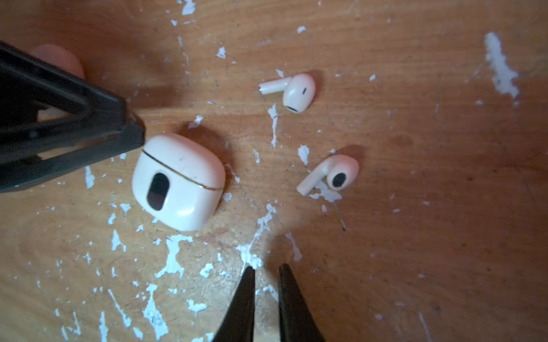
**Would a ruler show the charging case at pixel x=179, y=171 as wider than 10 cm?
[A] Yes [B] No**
[B]

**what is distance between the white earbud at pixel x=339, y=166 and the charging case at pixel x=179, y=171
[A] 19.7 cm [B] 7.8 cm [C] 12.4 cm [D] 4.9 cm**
[B]

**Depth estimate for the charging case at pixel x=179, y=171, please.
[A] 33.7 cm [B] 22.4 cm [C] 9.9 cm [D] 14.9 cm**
[C]

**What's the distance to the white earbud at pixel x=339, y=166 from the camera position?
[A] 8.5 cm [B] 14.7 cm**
[A]

